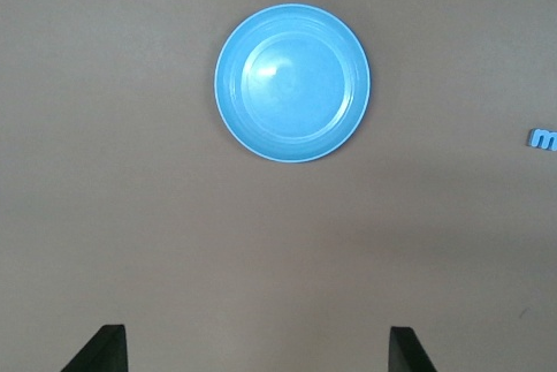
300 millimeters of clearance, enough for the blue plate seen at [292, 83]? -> yes
